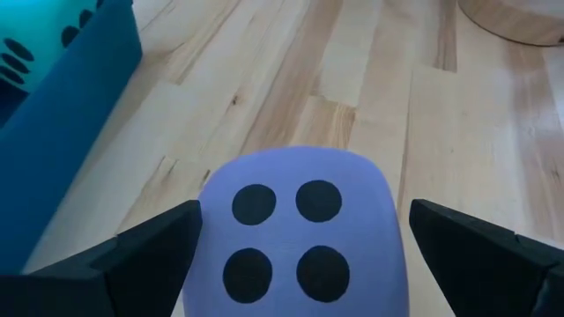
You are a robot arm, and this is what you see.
### How far is the purple die at (298, 256) from where the picture was taken, in centimetres? Leave out the unit.
9.7

### Shift the hand to face the purple die at (298, 256): how much over and up or down, in centimetres?
left by 0.5 and down by 0.9

### How far do the fingertips need to slide left or right to match up with the turquoise die at (41, 23), in centimetres?
left by 16.0

